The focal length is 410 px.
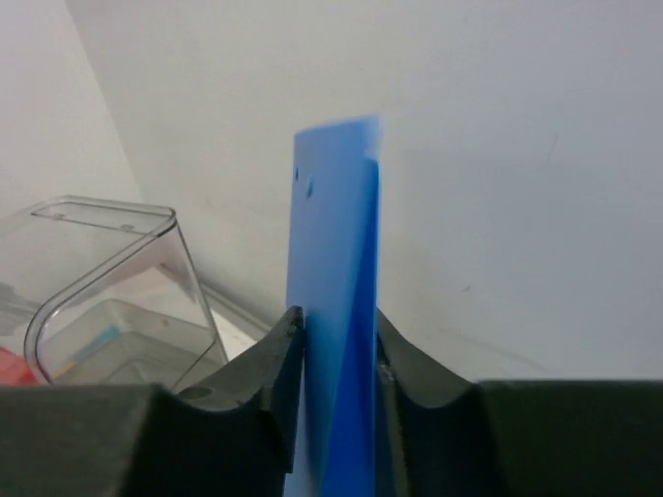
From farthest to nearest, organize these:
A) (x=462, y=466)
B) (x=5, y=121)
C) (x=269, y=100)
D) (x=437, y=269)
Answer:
(x=5, y=121) > (x=269, y=100) > (x=437, y=269) > (x=462, y=466)

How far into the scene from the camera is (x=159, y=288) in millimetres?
399

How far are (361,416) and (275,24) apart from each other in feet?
1.561

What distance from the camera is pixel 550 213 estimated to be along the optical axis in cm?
33.5

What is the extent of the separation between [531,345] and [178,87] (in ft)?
2.163

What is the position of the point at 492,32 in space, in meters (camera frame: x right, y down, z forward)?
(0.119, -0.167, 0.309)

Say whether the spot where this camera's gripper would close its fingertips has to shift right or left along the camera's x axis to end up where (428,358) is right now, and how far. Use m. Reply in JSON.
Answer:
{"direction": "right", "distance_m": 0.023}

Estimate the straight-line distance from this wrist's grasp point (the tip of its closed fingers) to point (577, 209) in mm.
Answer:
263

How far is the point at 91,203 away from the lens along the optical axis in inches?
18.62

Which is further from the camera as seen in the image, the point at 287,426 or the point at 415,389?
the point at 287,426

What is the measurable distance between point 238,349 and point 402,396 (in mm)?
683

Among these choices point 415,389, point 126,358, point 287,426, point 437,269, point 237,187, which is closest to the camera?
point 415,389

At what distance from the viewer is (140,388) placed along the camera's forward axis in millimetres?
35

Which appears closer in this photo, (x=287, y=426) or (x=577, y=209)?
(x=287, y=426)

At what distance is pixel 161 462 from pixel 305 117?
49.5cm

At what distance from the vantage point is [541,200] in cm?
33.6

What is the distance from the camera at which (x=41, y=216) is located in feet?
1.595

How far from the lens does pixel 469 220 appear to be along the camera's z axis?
393 mm

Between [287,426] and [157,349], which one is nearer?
[287,426]

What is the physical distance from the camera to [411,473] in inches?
2.51

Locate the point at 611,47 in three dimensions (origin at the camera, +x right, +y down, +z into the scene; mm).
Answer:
(179, -133, 263)

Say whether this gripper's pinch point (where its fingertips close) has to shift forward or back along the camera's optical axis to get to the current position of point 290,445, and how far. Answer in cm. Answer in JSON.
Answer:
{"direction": "back", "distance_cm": 4.6}

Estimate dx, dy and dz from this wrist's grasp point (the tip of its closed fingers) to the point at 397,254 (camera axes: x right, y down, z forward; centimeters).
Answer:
(7.4, -2.0, 33.4)

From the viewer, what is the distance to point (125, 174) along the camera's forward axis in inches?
40.28

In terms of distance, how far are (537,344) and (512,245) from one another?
0.347ft

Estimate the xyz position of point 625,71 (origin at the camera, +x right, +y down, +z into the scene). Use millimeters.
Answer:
(188, -117, 263)

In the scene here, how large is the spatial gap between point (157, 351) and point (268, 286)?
0.352 meters
